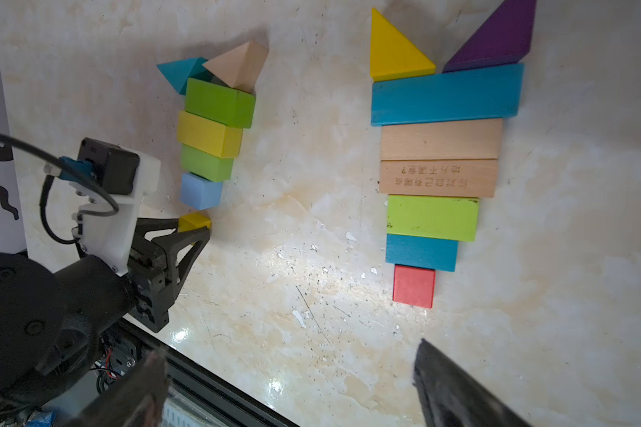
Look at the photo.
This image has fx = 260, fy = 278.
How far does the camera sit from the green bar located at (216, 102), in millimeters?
240
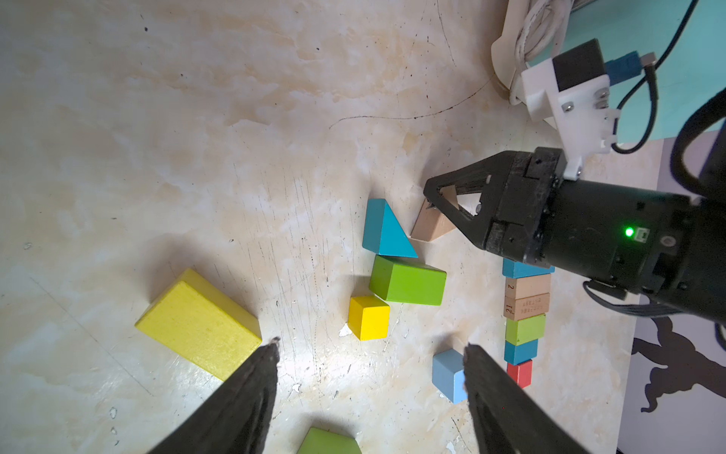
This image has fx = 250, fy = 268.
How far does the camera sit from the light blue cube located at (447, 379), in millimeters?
247
